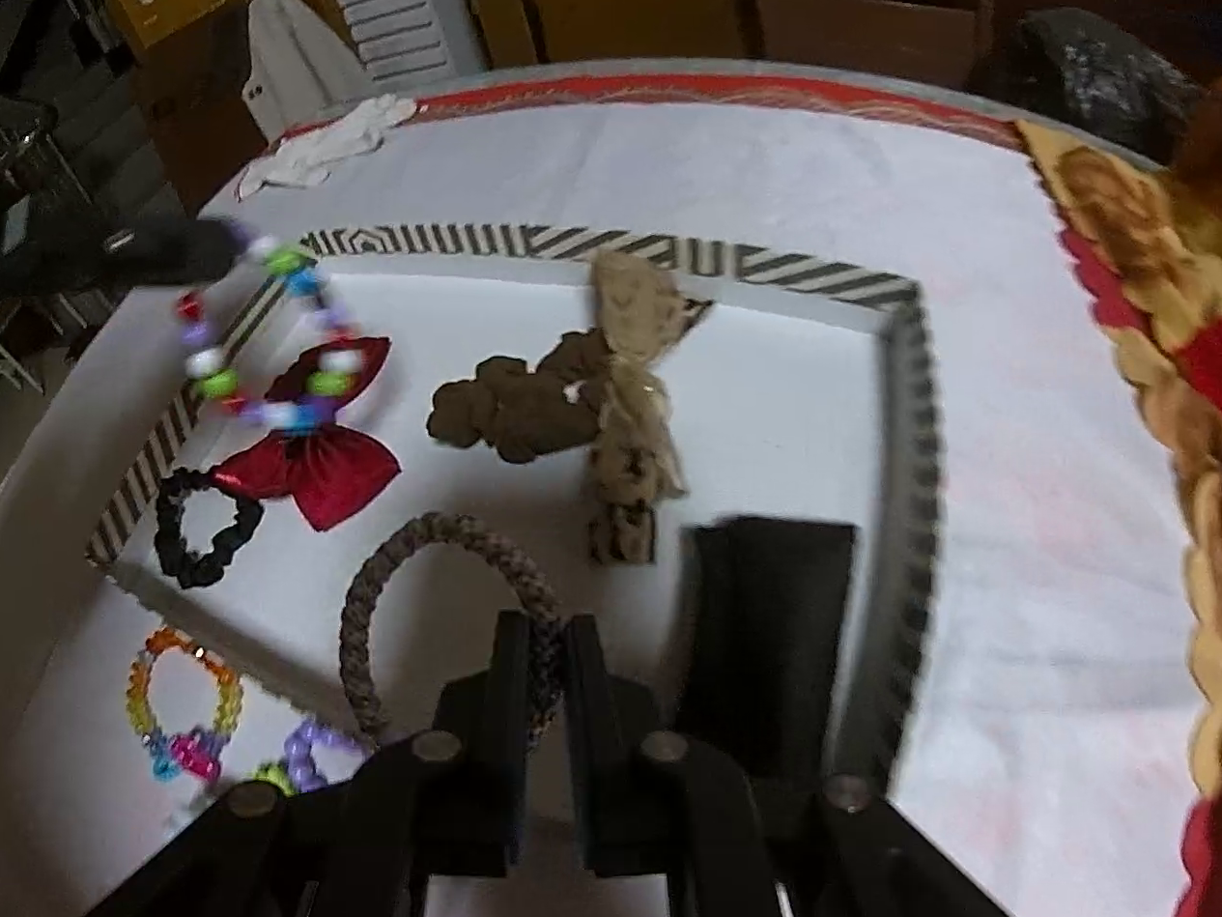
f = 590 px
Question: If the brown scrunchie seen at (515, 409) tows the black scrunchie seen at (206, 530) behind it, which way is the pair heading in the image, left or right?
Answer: right

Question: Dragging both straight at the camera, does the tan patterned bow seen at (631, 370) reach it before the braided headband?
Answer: no

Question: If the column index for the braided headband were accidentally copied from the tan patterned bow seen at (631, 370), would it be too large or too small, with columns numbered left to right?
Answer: too large

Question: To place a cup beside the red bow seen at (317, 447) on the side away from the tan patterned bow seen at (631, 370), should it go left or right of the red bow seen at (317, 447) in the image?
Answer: left

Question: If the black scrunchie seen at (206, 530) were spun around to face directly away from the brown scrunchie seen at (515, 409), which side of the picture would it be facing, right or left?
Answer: left

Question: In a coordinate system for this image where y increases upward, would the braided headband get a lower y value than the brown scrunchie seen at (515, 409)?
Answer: yes

